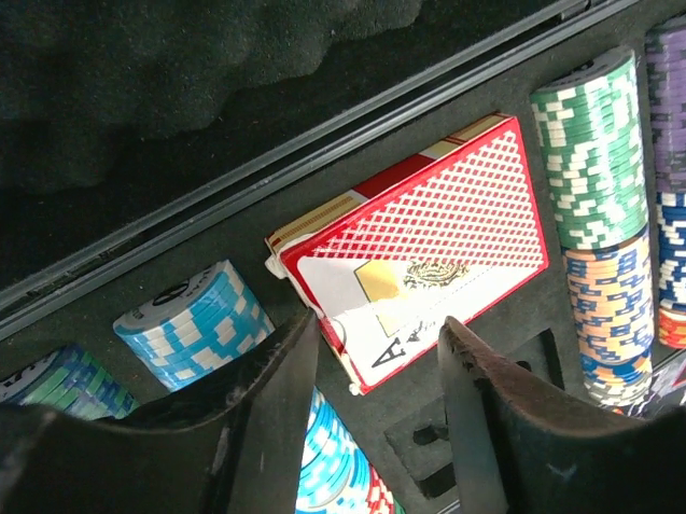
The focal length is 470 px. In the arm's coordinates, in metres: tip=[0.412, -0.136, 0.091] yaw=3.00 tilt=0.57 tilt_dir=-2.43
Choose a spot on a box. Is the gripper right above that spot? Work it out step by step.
Box: at (420, 246)
Spot straight below the gripper: (363, 300)
Gap right in the picture ≈ 0.021 m
Gap up in the picture ≈ 0.016 m
Picture right, in the arm's axes = (cos(yaw), sin(yaw)) = (cos(3.00), sin(3.00)) = (-0.990, 0.141)
Picture up, in the arm's axes = (-sin(yaw), cos(yaw)) = (-0.141, -0.990)
Move = gap right × picture right + gap up × picture up = 0.021 × (-0.990, 0.141) + 0.016 × (-0.141, -0.990) = (-0.023, -0.013) m
New position = tip + move = (0.412, -0.136) + (-0.023, -0.013) = (0.389, -0.149) m
Distance to move = √((-0.023)² + (-0.013)²) = 0.026 m
Lined up (within 0.02 m)? 0.026 ≥ 0.02, so no
